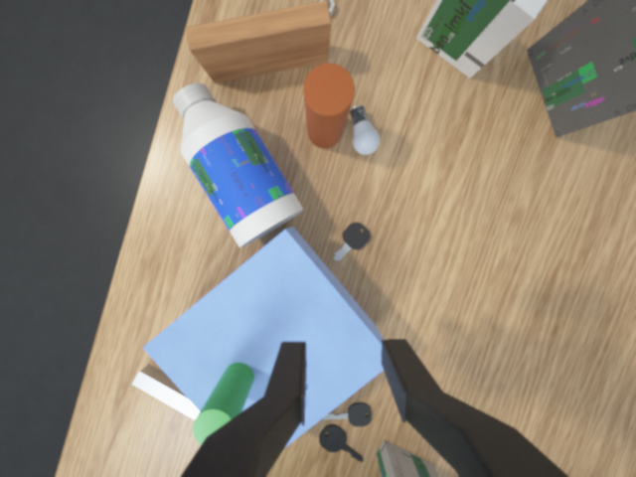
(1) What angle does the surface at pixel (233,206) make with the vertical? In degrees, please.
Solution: 66
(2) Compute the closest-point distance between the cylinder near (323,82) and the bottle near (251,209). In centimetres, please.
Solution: 3.7
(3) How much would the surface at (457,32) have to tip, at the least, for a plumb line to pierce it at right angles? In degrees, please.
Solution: 90
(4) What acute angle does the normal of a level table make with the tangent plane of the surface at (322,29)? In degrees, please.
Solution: 1
